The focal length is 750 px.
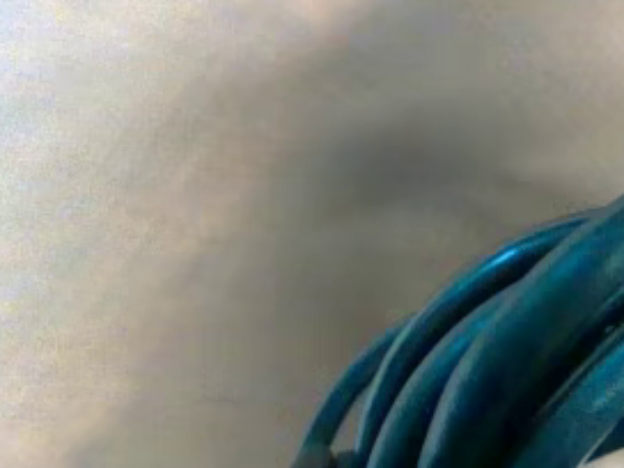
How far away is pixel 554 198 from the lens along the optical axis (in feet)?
0.806

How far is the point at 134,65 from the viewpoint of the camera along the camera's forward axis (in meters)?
0.353

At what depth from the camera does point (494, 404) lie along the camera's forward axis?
0.070m

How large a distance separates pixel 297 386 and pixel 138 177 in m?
0.121

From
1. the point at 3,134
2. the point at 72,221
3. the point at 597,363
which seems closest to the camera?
the point at 597,363

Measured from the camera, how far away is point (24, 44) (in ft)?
1.286

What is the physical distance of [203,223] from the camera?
0.316 m

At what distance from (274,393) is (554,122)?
14.2 centimetres

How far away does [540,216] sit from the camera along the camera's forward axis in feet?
0.809

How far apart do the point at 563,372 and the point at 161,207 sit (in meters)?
0.275

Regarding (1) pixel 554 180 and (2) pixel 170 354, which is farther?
(2) pixel 170 354

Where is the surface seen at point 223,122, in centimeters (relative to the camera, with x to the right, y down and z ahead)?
(-3.5, -4.7, 32.1)

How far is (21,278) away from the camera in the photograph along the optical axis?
36.0 centimetres

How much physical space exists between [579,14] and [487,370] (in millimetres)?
218

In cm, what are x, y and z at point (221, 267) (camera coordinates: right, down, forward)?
(-3.5, 1.3, 30.7)

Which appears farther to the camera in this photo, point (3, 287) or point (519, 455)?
point (3, 287)

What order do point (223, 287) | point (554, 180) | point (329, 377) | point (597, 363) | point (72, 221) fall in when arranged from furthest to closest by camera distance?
point (72, 221) > point (223, 287) > point (329, 377) > point (554, 180) > point (597, 363)

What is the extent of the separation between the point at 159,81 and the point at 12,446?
0.170 m

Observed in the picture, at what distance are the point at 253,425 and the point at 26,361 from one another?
0.121 metres

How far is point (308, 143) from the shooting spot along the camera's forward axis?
0.978 feet

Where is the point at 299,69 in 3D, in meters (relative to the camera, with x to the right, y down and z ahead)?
(-0.004, -0.067, 0.308)

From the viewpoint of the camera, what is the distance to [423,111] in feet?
0.906
